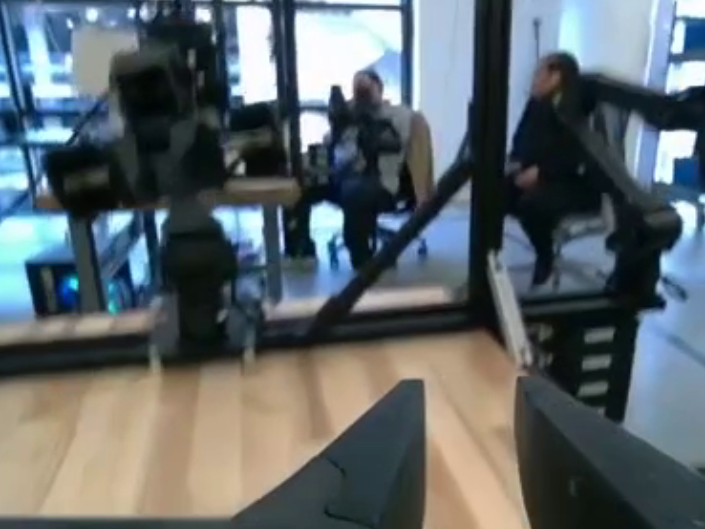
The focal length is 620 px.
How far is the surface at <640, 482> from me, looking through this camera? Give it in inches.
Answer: Approximately 2.5 in.
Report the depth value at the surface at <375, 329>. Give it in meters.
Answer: 0.818 m from the camera.
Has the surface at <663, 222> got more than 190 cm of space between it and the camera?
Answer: no
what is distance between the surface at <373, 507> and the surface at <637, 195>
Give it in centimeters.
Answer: They're about 83.9 cm apart.
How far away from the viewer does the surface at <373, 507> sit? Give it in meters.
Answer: Approximately 0.061 m.
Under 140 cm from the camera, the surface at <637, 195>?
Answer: yes
